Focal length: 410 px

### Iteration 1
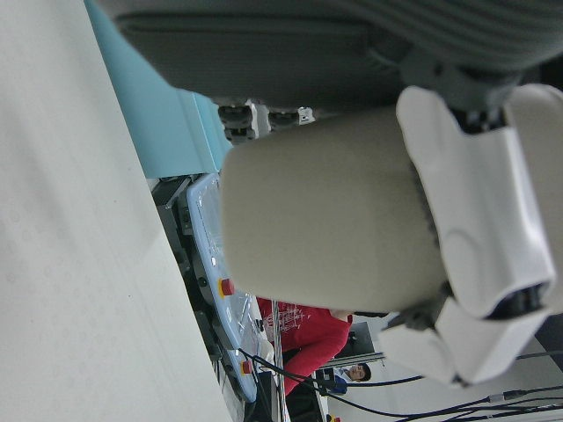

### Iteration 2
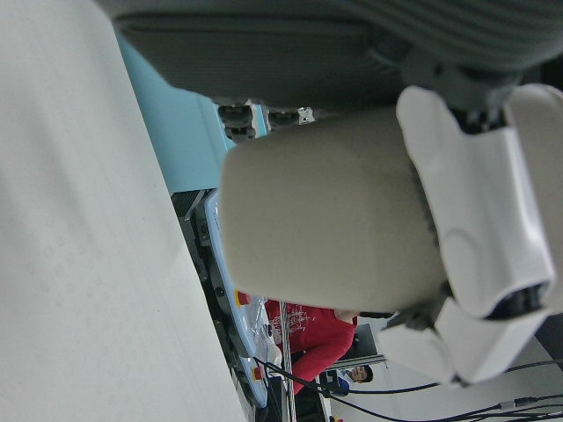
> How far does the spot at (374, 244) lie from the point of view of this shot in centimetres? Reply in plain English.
10 cm, roughly.
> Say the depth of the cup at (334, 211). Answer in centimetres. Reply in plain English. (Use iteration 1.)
10 cm, roughly.
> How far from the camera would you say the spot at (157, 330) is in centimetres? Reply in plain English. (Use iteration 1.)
Roughly 47 cm from the viewpoint.
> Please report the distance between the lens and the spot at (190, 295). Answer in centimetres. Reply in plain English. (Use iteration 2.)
53 cm or so.
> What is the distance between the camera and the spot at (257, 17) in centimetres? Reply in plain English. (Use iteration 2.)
The depth is 7 cm.
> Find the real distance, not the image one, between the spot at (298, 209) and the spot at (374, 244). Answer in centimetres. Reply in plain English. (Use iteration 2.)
Close to 2 cm.
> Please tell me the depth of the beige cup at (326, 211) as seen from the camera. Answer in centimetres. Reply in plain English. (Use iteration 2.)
I'd say 10 cm.
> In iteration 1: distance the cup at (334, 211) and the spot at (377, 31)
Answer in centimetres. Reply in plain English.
I get 4 cm.
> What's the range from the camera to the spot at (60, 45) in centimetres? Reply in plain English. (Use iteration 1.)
39 cm.
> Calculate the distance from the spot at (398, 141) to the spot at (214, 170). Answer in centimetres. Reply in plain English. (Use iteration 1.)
45 cm
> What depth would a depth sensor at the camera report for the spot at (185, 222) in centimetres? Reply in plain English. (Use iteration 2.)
The depth is 63 cm.
